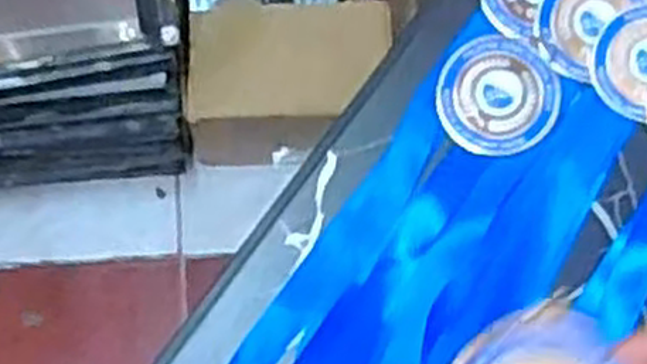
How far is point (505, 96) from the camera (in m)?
0.64
